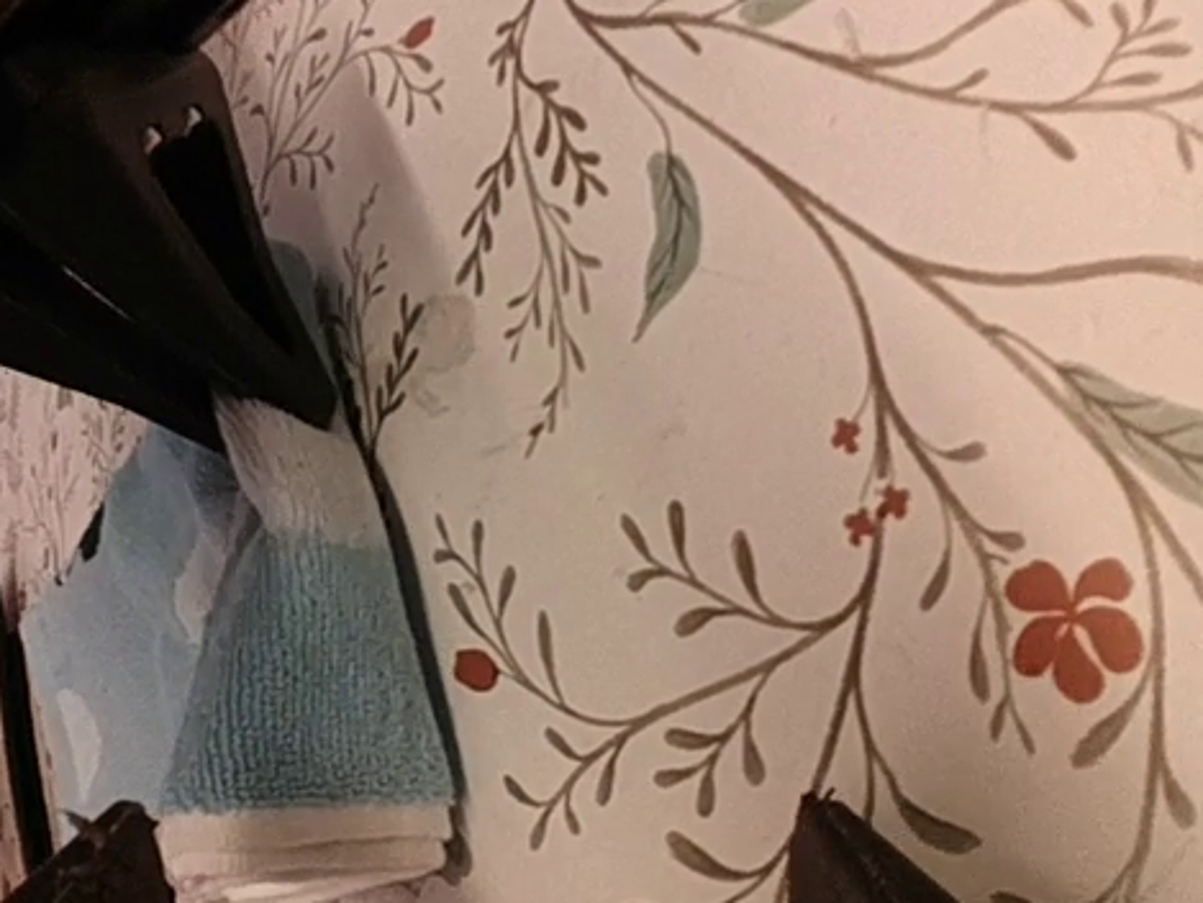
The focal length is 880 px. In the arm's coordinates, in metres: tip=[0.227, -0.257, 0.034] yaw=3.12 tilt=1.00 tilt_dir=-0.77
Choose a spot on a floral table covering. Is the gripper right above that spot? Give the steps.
Floral table covering: at (793, 193)
Where the gripper would land: (649, 800)
Offset right in the picture ≈ 0.027 m
Offset up in the picture ≈ 0.082 m
Picture right, in the arm's axes = (cos(yaw), sin(yaw)) = (cos(3.12), sin(3.12)) = (-1.000, 0.022)
Picture up, in the arm's axes = (-sin(yaw), cos(yaw)) = (-0.022, -1.000)
Move = offset right · picture right + offset up · picture up = 0.027 · (-1.000, 0.022) + 0.082 · (-0.022, -1.000) = (-0.029, -0.081) m
Target = tip + move = (0.227, -0.257) + (-0.029, -0.081) = (0.198, -0.338) m
Distance to move = √((-0.029)² + (-0.081)²) = 0.086 m
Lined up (within 0.02 m)? 0.086 ≥ 0.02, so no
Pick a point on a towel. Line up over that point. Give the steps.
Towel: at (221, 655)
Where the gripper would land: (649, 800)
Offset right in the picture ≈ -0.058 m
Offset up in the picture ≈ 0.019 m
Picture right, in the arm's axes = (cos(yaw), sin(yaw)) = (cos(3.12), sin(3.12)) = (-1.000, 0.022)
Picture up, in the arm's axes = (-sin(yaw), cos(yaw)) = (-0.022, -1.000)
Move = offset right · picture right + offset up · picture up = -0.058 · (-1.000, 0.022) + 0.019 · (-0.022, -1.000) = (0.058, -0.020) m
Target = tip + move = (0.227, -0.257) + (0.058, -0.020) = (0.285, -0.277) m
Distance to move = √(0.058² + (-0.020)²) = 0.061 m
Lined up before moving (within 0.02 m)? 0.061 ≥ 0.02, so no
